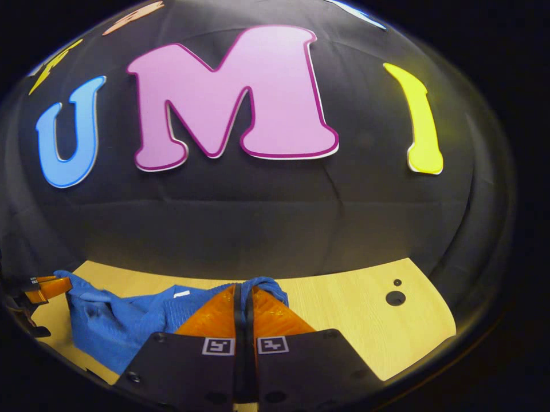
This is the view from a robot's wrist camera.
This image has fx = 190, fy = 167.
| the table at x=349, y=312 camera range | 29.1 centimeters |
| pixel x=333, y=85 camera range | 22.5 centimeters |
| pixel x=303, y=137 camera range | 26.1 centimeters |
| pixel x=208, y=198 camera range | 30.1 centimeters |
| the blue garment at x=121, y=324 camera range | 18.3 centimeters |
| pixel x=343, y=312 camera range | 29.6 centimeters |
